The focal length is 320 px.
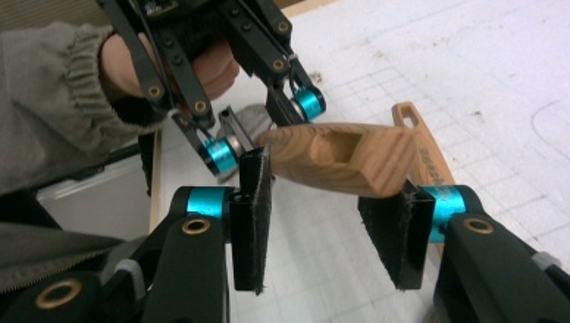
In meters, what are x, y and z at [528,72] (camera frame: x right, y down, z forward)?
(0.201, -0.073, 0.262)

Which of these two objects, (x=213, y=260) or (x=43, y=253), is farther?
(x=43, y=253)

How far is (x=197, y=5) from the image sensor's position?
16.3 centimetres

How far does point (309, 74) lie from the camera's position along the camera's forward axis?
34.3 cm

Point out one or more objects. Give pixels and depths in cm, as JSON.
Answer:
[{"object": "handle", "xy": [340, 157], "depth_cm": 8.2}]

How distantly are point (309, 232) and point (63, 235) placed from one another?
0.317 m

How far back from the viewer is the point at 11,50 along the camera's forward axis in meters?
0.260

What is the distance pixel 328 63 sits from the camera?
1.143ft

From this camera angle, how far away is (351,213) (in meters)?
0.210

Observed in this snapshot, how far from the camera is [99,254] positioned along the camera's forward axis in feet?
1.250

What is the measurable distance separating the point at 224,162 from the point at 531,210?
0.175 metres

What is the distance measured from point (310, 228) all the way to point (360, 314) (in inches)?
2.41

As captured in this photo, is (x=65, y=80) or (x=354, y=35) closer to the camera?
(x=65, y=80)

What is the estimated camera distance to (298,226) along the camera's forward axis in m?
0.213

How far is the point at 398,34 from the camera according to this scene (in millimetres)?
356

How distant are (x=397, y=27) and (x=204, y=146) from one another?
1.026ft

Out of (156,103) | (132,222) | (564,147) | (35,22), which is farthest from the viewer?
(35,22)

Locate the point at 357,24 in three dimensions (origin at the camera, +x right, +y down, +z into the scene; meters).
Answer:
(0.091, -0.172, 0.398)
